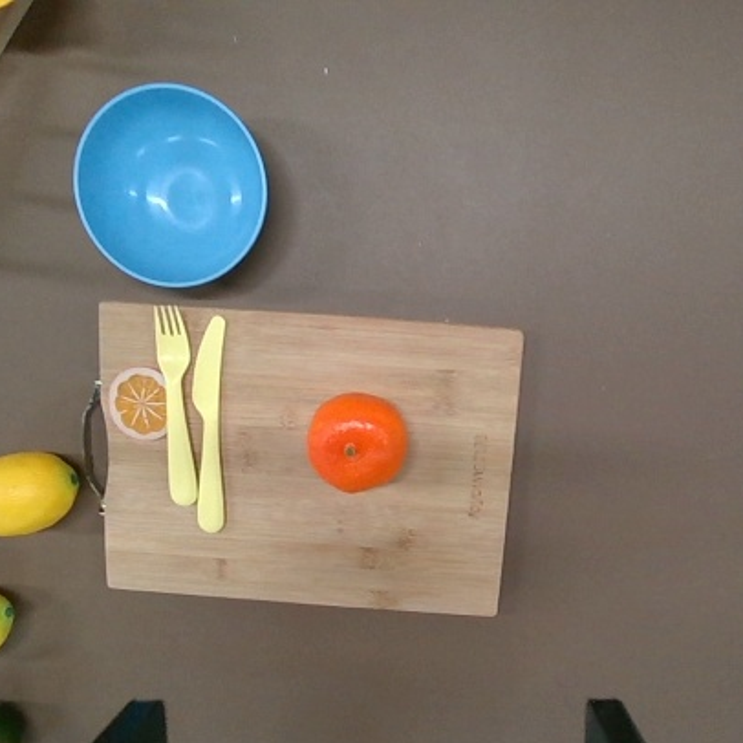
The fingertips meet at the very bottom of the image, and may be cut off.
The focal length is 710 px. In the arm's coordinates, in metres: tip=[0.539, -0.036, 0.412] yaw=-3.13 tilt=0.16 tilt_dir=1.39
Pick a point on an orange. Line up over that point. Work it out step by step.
Orange: pixel (357, 438)
Going straight down, the gripper lands at: (424, 403)
Offset right in the image ≈ -0.046 m
Offset up in the image ≈ -0.014 m
Image right, in the arm's axes = (cos(yaw), sin(yaw)) = (cos(-3.13), sin(-3.13)) = (-1.000, -0.012)
Image up, in the arm's axes = (-sin(yaw), cos(yaw)) = (0.012, -1.000)
Move = offset right · image right + offset up · image up = -0.046 · (-1.000, -0.012) + (-0.014) · (0.012, -1.000) = (0.046, 0.015) m
Target = tip + move = (0.539, -0.036) + (0.046, 0.015) = (0.585, -0.021) m
Distance to move = √(0.046² + 0.015²) = 0.048 m
Lined up already (within 0.02 m)? 0.048 ≥ 0.02, so no
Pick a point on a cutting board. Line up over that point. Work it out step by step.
Cutting board: pixel (410, 544)
Going straight down, the gripper lands at: (424, 403)
Offset right in the image ≈ -0.013 m
Offset up in the image ≈ -0.117 m
Image right, in the arm's axes = (cos(yaw), sin(yaw)) = (cos(-3.13), sin(-3.13)) = (-1.000, -0.012)
Image up, in the arm's axes = (-sin(yaw), cos(yaw)) = (0.012, -1.000)
Move = offset right · image right + offset up · image up = -0.013 · (-1.000, -0.012) + (-0.117) · (0.012, -1.000) = (0.012, 0.117) m
Target = tip + move = (0.539, -0.036) + (0.012, 0.117) = (0.551, 0.081) m
Distance to move = √(0.012² + 0.117²) = 0.118 m
Lined up already (within 0.02 m)? 0.118 ≥ 0.02, so no
